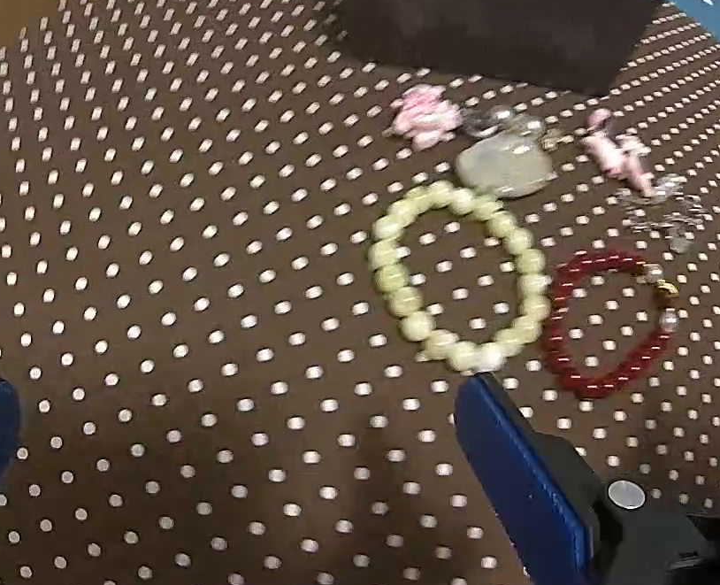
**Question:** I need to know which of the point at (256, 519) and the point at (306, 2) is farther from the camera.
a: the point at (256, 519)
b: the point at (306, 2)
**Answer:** b

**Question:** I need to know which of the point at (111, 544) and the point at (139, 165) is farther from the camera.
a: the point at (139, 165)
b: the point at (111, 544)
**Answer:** a

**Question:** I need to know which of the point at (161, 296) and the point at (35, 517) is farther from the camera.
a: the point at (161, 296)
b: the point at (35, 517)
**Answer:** a

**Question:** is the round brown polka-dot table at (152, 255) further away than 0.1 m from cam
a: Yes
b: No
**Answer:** a

